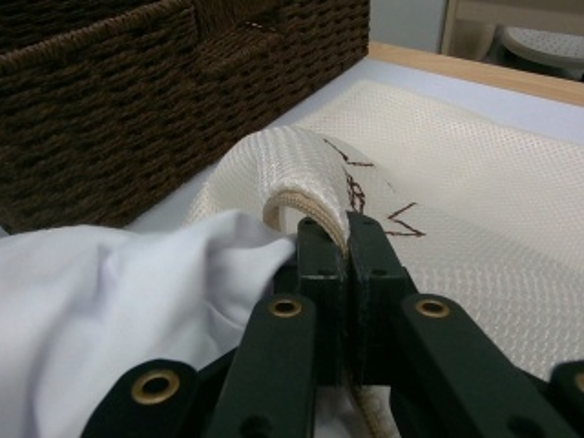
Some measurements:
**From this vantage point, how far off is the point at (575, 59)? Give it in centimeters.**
The point at (575, 59) sits about 146 cm away.

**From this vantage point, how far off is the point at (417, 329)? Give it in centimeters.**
It's roughly 6 cm from the lens.

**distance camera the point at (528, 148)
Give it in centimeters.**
That's 28 cm.

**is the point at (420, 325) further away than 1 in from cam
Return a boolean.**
true

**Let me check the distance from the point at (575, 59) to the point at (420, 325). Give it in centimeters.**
The distance is about 186 cm.

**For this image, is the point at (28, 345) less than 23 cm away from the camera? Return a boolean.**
true

